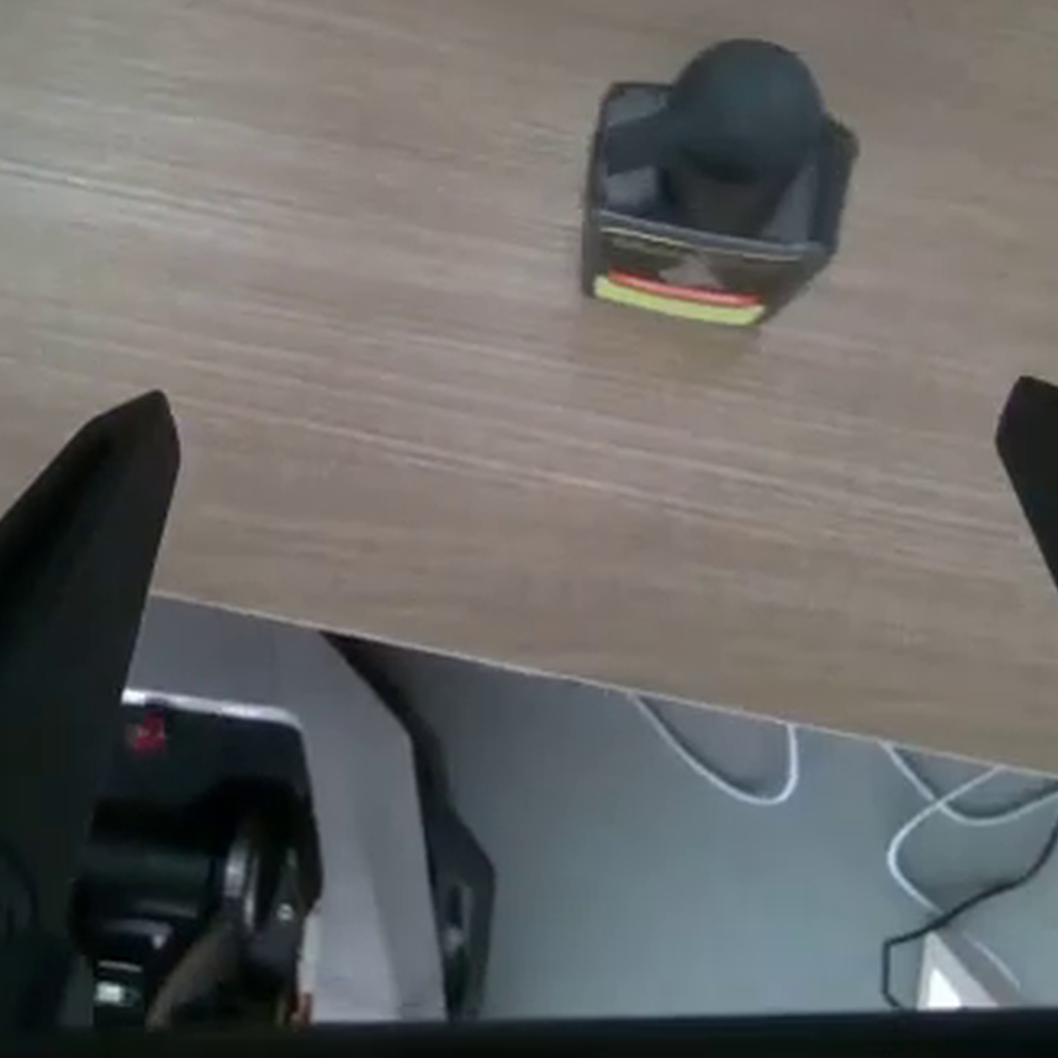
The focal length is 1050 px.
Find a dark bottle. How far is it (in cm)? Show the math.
Position in the image: (718, 188)
Endpoints: (589, 154), (845, 202)
Size in pixels = sqrt((845 - 589)^2 + (202 - 154)^2) = 260 px
Actual size: about 6.1 cm
Distance from the camera = focal length * actual size / size in pixels = 1050 * 6.1 / 260 = 24.6 cm
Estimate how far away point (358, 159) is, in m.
0.367
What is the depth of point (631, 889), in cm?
106.6
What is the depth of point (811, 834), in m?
1.065
